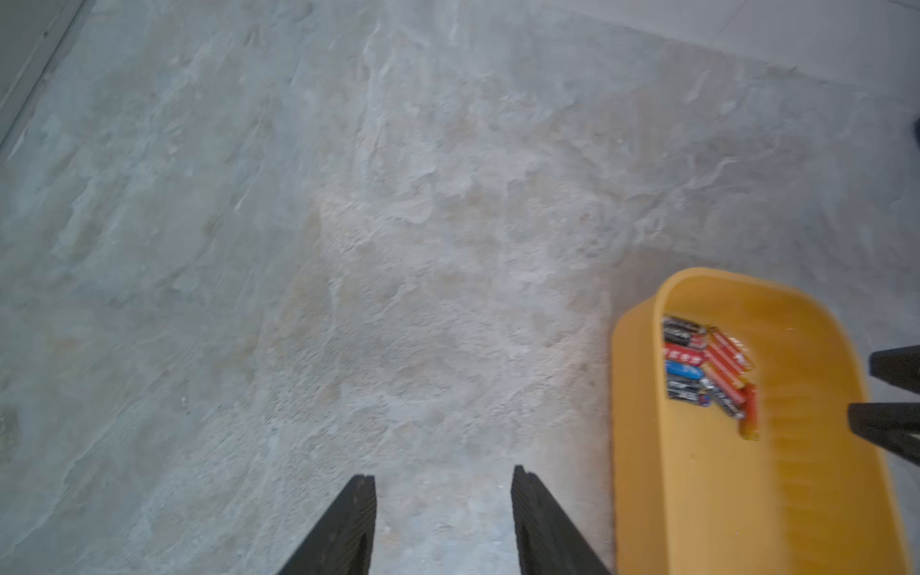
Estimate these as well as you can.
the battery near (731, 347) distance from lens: 0.28 meters.
